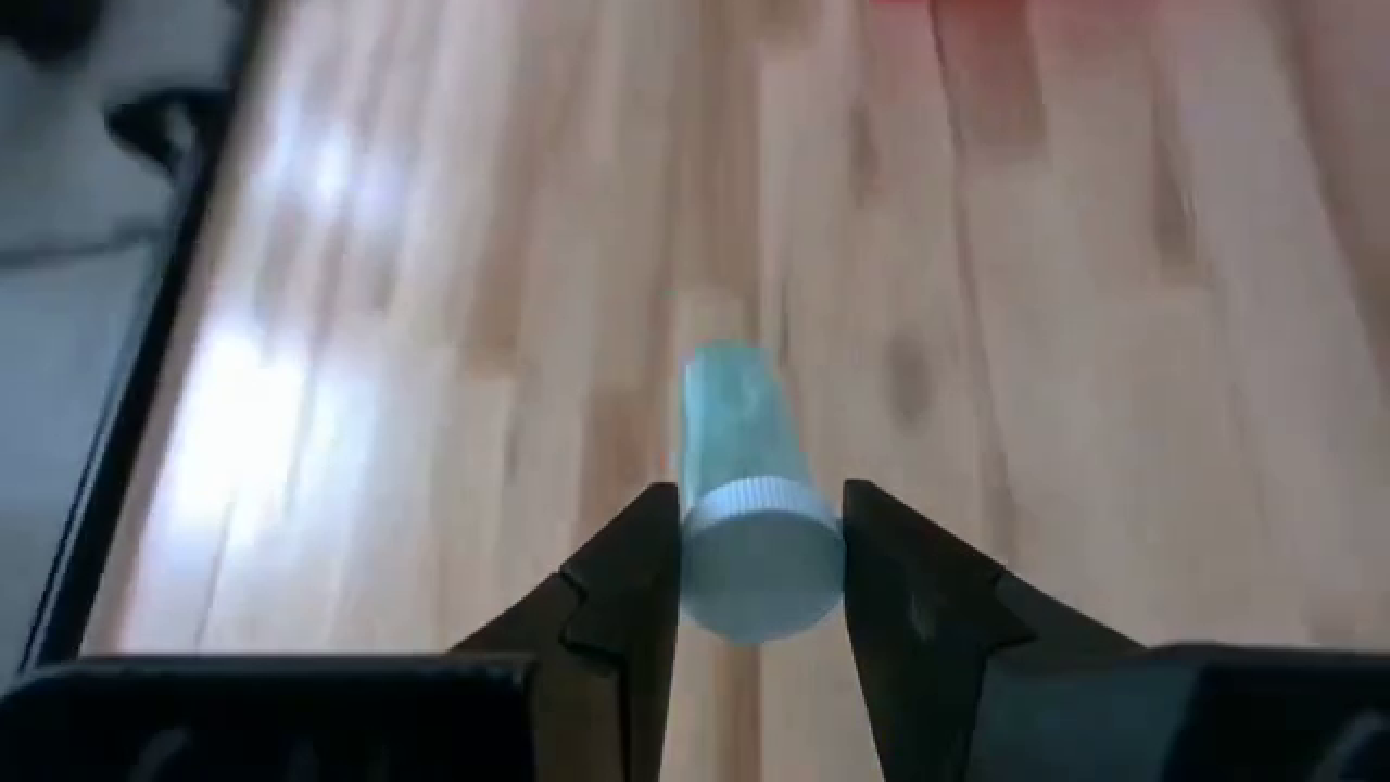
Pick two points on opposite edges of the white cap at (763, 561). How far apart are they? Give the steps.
Real size: about 2.6 cm
Edge pixels: (763, 476), (763, 641)
Size in pixels = 641 - 476 = 165 px
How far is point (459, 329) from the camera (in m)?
0.390
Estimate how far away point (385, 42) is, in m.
0.495
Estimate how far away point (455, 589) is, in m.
0.342
